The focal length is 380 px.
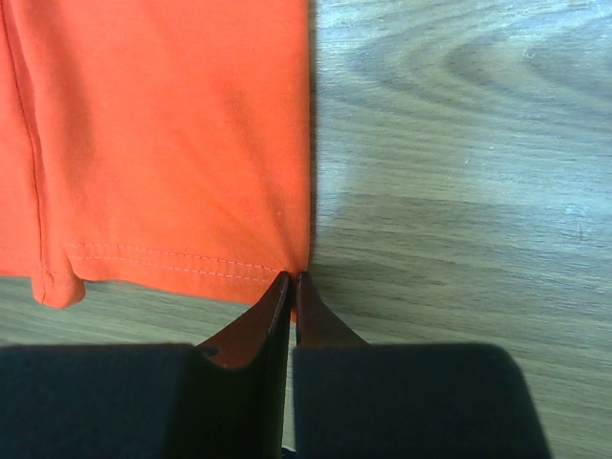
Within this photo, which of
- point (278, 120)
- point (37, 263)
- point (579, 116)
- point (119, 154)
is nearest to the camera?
point (579, 116)

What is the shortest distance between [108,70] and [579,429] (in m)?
0.226

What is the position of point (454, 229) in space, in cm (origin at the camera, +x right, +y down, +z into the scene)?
(5.0, -0.1, 12.8)

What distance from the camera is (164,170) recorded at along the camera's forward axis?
0.494 feet

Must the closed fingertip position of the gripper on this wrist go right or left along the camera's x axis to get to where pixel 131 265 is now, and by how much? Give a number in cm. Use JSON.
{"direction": "left", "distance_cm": 7.6}

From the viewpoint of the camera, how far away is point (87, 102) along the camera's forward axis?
151 mm

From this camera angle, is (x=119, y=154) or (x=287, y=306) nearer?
(x=287, y=306)

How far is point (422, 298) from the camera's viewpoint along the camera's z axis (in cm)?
14.1

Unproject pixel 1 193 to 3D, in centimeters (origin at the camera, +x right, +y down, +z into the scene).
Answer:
(-15.8, -1.9, 19.1)

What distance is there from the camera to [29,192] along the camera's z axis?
179 mm

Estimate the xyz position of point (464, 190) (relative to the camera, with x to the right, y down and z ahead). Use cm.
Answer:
(5.1, -1.3, 12.2)

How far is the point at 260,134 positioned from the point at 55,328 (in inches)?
7.32

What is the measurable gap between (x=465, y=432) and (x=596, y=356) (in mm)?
135

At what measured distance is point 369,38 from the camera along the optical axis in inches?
4.50

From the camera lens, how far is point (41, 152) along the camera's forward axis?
170 millimetres

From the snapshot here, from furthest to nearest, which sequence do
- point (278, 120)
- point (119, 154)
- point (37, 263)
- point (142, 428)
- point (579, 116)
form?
point (37, 263)
point (119, 154)
point (278, 120)
point (579, 116)
point (142, 428)

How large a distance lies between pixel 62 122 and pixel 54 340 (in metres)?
0.143

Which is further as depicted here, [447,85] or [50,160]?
[50,160]

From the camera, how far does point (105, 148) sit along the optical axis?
0.513 feet

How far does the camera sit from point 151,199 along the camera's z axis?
0.516 ft

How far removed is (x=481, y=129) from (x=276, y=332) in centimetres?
8.5

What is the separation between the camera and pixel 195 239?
158mm

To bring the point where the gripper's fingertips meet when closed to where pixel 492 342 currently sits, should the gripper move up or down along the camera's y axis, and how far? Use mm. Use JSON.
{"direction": "down", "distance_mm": 22}

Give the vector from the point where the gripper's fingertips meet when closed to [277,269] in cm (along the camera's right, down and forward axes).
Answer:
(-0.6, -0.4, 0.3)

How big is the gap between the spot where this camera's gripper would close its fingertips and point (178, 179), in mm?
61

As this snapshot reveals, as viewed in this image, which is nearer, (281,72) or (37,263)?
(281,72)

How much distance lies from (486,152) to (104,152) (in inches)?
5.80
